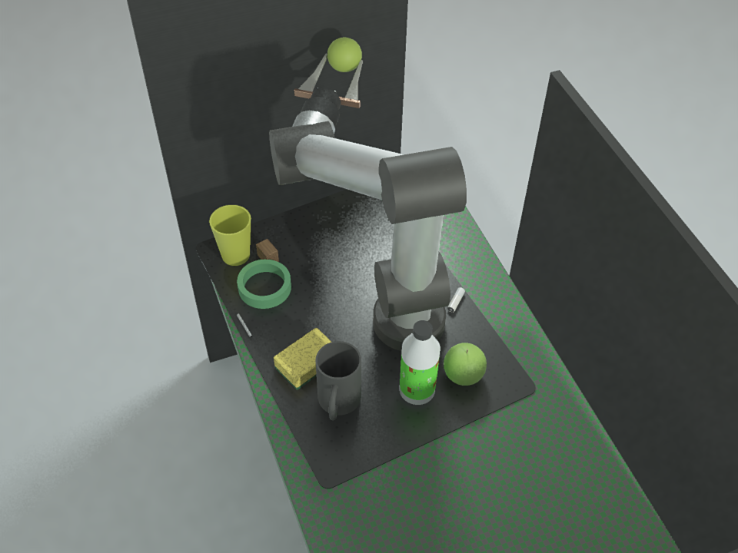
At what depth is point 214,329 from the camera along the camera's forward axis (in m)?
2.39

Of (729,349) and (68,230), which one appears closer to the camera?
(729,349)

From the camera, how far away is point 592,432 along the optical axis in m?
1.50

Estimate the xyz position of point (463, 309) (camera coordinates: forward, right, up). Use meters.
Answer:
(1.652, 0.172, -0.059)

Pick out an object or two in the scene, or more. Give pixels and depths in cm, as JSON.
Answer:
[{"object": "bottle", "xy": [419, 364], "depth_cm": 143.1}, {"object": "cup", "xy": [235, 243], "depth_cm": 165.1}]

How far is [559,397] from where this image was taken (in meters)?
1.54

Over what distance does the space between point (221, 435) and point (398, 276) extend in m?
1.06

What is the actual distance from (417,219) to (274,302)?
415 millimetres

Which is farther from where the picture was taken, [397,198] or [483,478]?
[483,478]

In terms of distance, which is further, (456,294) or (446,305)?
(456,294)

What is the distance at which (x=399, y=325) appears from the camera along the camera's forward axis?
5.186 ft

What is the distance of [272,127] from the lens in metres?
1.95

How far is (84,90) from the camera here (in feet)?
10.56

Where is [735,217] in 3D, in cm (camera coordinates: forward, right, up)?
(285.7, 114.8, 18.4)

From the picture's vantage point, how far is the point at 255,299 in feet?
5.35

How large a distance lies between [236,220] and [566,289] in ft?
2.34

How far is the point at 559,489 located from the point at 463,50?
2.28 metres

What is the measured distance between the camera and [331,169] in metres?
1.48
